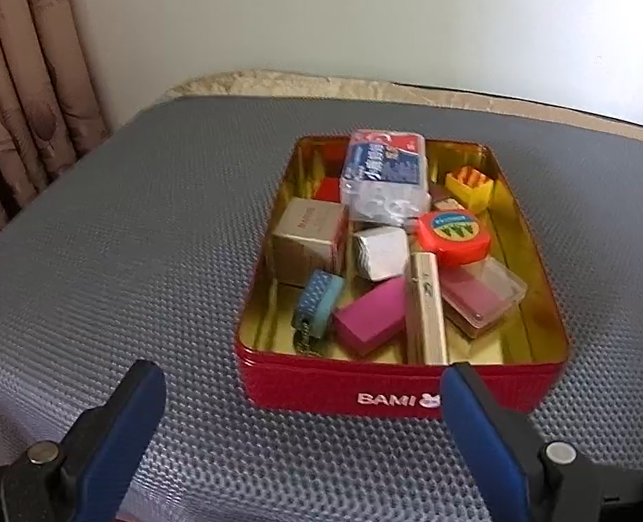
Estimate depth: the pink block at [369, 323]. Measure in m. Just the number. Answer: 0.251
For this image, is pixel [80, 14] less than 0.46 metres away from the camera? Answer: no
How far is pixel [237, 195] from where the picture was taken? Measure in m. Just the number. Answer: 0.394
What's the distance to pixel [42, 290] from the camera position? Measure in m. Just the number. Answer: 0.308
